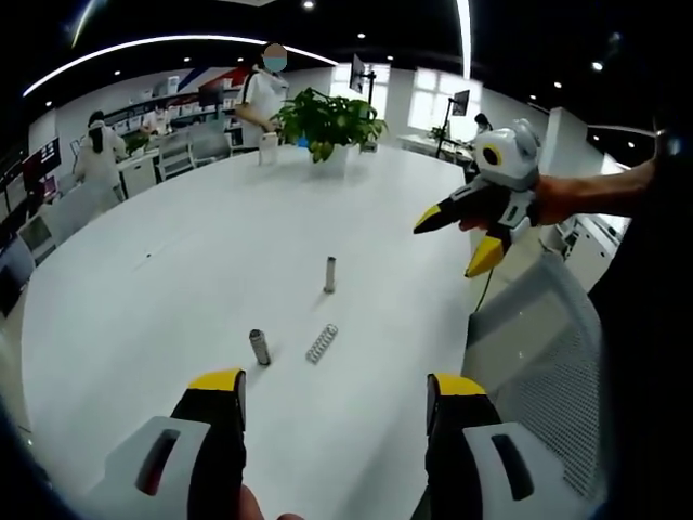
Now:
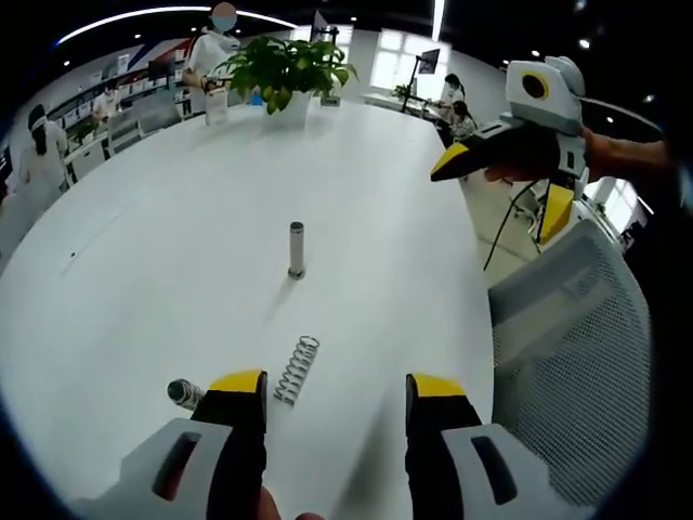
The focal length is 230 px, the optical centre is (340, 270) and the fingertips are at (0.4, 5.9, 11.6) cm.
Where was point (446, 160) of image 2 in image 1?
[425, 218]
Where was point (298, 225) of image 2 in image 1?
[332, 259]
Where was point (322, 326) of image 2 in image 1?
[343, 330]
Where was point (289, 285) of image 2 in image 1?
[323, 298]
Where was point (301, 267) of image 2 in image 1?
[332, 286]
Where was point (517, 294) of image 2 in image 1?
[489, 318]
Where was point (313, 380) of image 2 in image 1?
[328, 375]
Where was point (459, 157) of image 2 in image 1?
[434, 216]
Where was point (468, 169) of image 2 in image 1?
[443, 223]
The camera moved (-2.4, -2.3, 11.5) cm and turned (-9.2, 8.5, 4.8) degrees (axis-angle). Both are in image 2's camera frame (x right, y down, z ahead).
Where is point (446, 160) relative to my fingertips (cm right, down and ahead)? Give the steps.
In image 1: (425, 218)
Lens distortion: too large to triangulate
Depth ~ 16.8 cm
Right of the camera ~ 9.2 cm
Down from the camera ~ -9.5 cm
From the fingertips = (right, down, depth) - fingertips = (9.2, -9.5, 16.8) - (0.4, 5.9, 11.6) = (8.8, -15.4, 5.2) cm
Between the fingers? no
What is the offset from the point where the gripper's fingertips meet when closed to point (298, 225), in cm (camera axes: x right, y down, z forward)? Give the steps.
In image 1: (332, 259)
Lens distortion: small
Without the rotation = (332, 259) rotated by (9.2, -8.5, -4.8) degrees = (294, 223)
Shift in x = 294 - 298 = -4 px, too small to triangulate
Depth ~ 17.8 cm
Right of the camera ~ -3.4 cm
Down from the camera ~ -3.5 cm
From the fingertips = (right, down, depth) - fingertips = (-3.4, -3.5, 17.8) - (0.4, 5.9, 11.6) = (-3.8, -9.4, 6.2) cm
Between the fingers? no
